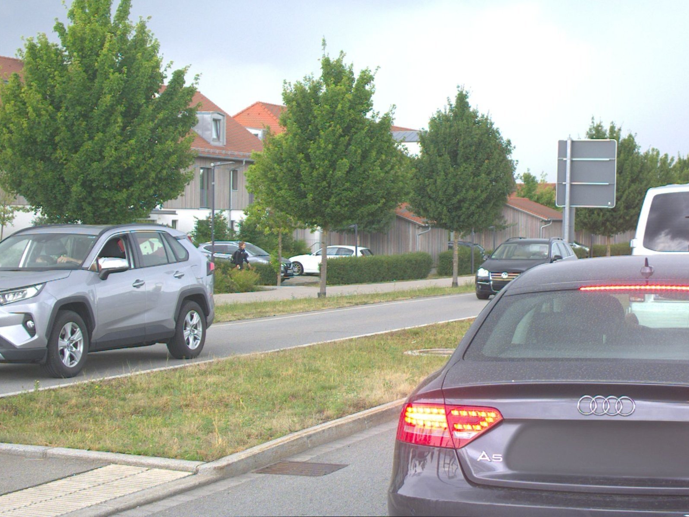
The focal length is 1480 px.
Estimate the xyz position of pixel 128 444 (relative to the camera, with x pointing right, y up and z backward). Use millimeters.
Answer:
(-1459, -1251, -9998)

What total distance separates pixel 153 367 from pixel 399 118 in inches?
979

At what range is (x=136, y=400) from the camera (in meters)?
12.5

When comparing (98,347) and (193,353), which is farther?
(193,353)

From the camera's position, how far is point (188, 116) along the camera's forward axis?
1187 inches

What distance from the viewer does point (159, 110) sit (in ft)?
96.5

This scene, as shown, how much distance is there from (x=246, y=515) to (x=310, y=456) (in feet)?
6.74

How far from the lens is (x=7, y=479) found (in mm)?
9016

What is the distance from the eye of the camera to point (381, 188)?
4058cm

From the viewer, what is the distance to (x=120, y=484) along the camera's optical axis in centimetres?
896

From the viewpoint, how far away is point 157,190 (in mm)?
29979

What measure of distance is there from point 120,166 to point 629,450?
24851 millimetres

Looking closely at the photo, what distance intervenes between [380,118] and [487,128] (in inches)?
412

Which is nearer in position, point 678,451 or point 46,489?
point 678,451

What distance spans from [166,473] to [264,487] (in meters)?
0.66

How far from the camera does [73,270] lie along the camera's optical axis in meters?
16.1

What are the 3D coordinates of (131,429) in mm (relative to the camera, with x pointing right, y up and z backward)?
(-1591, -1266, -11023)

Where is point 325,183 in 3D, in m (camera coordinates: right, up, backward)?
(-0.52, 2.04, -40.42)

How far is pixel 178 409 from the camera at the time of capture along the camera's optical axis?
12086 millimetres

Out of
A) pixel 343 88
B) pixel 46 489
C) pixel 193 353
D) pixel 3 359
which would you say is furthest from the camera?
pixel 343 88

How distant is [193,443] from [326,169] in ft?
99.9

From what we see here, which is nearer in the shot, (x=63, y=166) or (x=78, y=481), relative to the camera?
(x=78, y=481)

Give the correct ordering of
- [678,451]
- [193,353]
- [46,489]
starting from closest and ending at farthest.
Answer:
[678,451]
[46,489]
[193,353]
